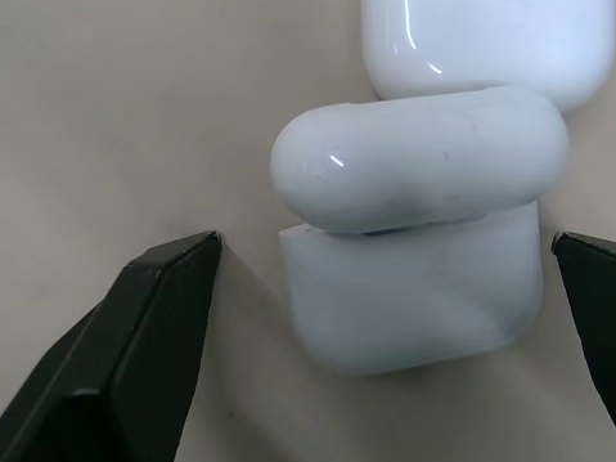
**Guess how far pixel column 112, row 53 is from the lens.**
3.8 inches

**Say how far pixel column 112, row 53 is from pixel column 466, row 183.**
2.8 inches

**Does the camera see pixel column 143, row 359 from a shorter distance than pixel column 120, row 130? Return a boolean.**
True

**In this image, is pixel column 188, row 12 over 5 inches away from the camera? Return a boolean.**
False

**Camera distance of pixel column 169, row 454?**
2.9 inches

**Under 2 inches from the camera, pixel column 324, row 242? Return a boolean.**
False

